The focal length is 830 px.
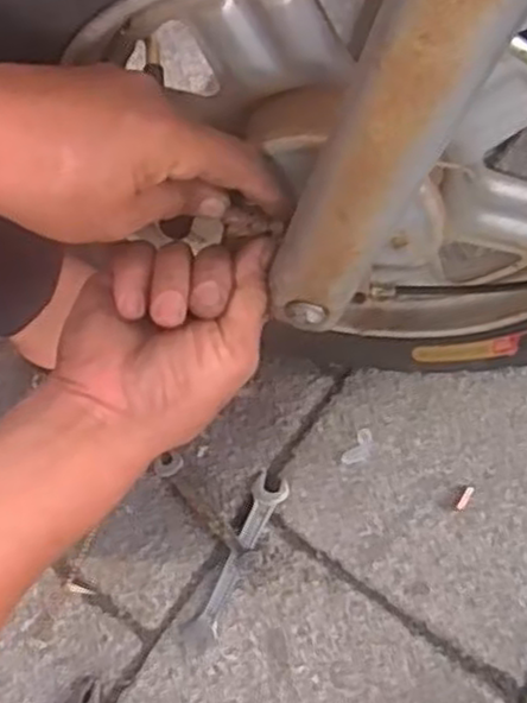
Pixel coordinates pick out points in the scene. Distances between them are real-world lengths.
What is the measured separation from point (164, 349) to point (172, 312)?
0.070 feet

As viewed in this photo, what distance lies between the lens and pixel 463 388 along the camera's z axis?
26.67 inches

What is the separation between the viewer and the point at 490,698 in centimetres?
62.9

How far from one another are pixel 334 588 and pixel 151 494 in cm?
16.6

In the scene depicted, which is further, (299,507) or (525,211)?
(299,507)

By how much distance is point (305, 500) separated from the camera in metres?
0.679

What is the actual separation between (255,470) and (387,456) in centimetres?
10.8

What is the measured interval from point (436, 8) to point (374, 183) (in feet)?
0.280

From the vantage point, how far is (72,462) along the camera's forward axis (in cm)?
40.7

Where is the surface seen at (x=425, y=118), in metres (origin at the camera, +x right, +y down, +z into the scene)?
(0.057, -0.082, 0.288)

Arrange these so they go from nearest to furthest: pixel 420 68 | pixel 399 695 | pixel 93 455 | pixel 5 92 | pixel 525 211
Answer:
pixel 420 68, pixel 5 92, pixel 93 455, pixel 525 211, pixel 399 695

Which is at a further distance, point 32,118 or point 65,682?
point 65,682

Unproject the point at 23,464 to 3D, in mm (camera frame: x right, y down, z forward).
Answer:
(-111, 52, 403)

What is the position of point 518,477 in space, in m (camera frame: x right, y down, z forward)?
(0.204, 0.101, 0.659)

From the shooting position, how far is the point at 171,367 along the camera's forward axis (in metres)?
0.422

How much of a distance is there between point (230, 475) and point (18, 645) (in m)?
0.211

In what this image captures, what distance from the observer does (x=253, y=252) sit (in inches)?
17.51

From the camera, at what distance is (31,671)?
68.2 cm

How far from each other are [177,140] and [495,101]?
15.6 cm

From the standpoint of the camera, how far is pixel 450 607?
0.647m

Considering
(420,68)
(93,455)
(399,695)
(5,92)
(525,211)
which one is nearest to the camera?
(420,68)

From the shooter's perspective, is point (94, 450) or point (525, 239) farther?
point (525, 239)

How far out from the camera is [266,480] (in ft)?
2.244
